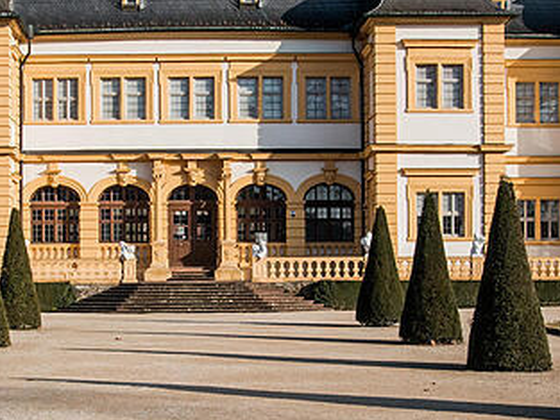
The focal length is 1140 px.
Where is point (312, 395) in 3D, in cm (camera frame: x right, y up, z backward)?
(33, -189, -1159)

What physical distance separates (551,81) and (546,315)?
449 inches

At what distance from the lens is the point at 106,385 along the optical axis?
41.1ft

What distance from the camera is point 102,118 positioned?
112ft

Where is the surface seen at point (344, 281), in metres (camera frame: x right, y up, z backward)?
(1.64, -1.84, -29.36)

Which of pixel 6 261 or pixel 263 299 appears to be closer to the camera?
pixel 6 261

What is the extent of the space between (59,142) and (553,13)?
15.5 meters

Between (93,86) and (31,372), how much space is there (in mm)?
21008

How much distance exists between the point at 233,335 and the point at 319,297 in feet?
30.2

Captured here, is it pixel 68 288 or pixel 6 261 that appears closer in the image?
pixel 6 261

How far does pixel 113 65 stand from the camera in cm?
3376

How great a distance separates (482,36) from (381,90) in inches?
126

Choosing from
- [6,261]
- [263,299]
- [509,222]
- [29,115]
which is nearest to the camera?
[509,222]

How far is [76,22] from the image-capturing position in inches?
1330

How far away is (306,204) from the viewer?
34.2 meters

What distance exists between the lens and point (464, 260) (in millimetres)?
31087

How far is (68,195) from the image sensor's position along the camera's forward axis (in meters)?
33.9

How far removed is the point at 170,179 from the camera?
34.0 m

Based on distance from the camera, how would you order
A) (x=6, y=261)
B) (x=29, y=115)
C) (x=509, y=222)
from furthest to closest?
(x=29, y=115)
(x=6, y=261)
(x=509, y=222)

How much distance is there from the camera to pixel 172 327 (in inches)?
867

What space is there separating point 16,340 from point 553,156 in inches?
829

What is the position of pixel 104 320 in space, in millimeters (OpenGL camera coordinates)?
(-3776, -2388, -24399)

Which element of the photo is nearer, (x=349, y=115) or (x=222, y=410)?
(x=222, y=410)
